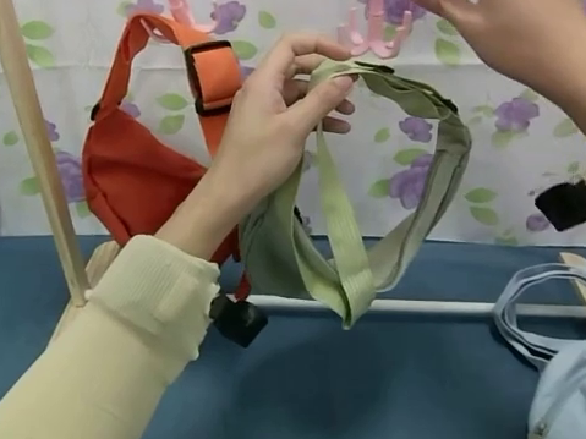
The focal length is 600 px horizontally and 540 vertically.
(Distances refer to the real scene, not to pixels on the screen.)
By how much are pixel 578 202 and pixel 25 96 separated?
1.479 ft

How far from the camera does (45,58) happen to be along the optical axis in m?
0.646

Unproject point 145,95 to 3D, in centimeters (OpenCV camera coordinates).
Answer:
(-16.9, -15.7, 66.6)

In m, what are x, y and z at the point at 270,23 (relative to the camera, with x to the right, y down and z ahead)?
(-0.024, -0.232, 0.620)

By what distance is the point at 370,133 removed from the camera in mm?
712

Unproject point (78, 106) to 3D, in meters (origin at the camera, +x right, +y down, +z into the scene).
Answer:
(-0.255, -0.148, 0.686)

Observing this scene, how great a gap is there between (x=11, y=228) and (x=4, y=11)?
43.2cm

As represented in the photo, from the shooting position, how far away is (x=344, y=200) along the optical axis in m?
0.447

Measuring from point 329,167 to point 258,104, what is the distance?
8.6cm

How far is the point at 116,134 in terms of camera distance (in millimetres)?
602

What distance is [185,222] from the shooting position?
1.219 ft

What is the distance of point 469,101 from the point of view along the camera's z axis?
2.229 ft

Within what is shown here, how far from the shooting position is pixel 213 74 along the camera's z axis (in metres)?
0.464

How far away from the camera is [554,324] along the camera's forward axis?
2.252ft

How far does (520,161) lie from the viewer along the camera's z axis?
712mm
